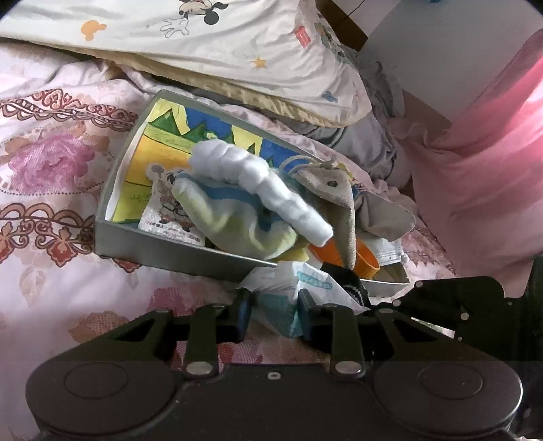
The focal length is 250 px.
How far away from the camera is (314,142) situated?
0.478 m

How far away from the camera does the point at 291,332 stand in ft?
0.424

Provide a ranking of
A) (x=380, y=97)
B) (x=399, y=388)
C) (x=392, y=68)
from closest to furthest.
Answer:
(x=399, y=388) < (x=380, y=97) < (x=392, y=68)

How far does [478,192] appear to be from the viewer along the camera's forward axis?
725 millimetres

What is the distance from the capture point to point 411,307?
0.163 meters

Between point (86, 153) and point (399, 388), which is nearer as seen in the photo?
point (399, 388)

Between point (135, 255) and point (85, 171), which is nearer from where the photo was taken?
point (135, 255)

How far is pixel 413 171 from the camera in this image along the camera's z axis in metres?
0.822

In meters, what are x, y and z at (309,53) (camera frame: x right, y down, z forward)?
(0.061, -0.321, 0.366)

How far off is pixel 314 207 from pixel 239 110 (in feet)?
0.884

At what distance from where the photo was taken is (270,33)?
308mm

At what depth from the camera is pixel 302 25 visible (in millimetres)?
343

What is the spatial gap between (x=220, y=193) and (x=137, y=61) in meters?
0.258

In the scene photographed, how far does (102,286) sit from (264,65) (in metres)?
0.368

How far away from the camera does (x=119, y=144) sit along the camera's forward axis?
219 millimetres

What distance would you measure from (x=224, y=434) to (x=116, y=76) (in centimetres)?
41.0

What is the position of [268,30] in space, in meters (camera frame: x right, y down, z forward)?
(-0.010, -0.320, 0.303)

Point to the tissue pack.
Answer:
(299,285)
